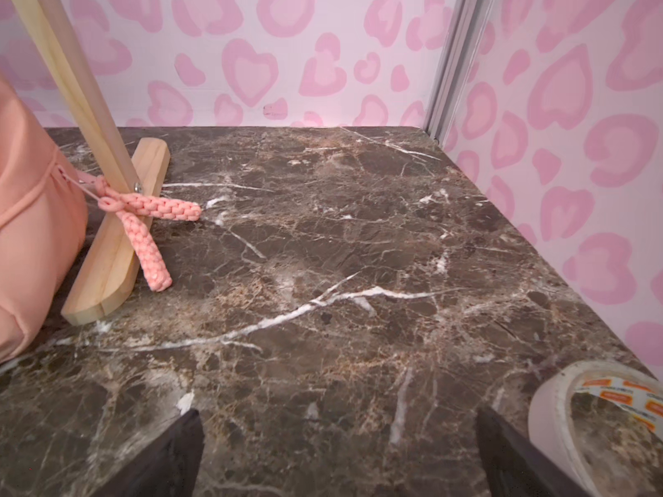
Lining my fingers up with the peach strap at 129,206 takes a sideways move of 17.3cm left.
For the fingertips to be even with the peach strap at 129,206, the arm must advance 15.0cm.
